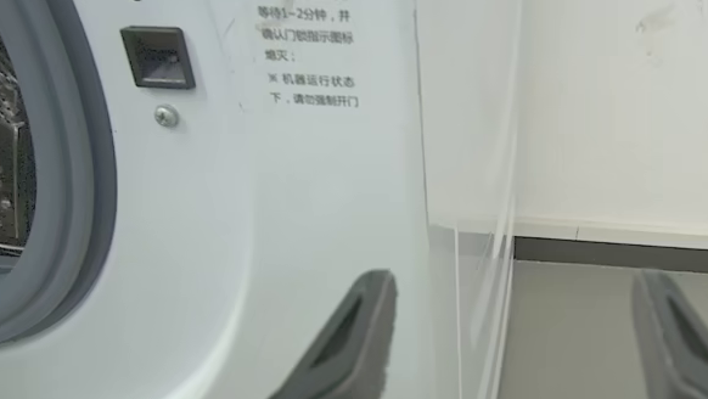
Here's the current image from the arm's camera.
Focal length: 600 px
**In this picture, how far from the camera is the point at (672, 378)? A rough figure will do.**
0.08m.

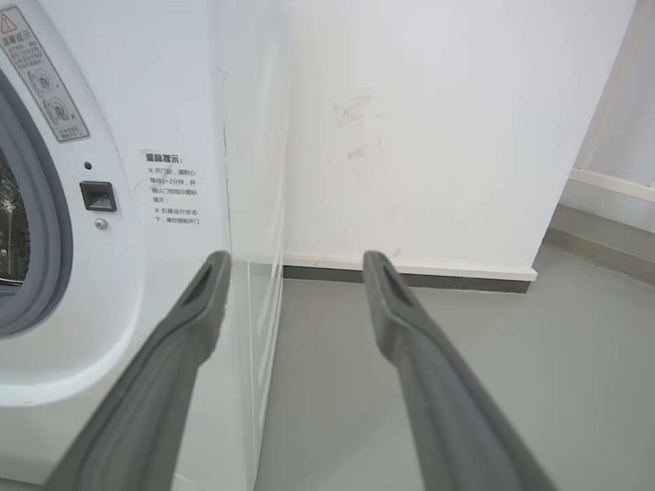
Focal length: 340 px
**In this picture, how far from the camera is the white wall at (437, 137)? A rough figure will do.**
0.79m.

